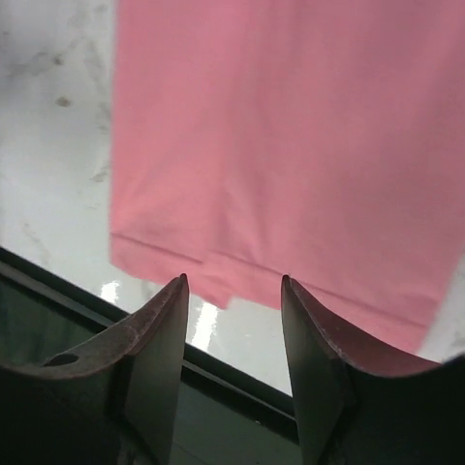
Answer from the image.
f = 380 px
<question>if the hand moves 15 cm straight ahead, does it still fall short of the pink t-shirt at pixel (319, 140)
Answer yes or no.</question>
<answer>no</answer>
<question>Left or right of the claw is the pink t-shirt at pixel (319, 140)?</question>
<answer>right</answer>
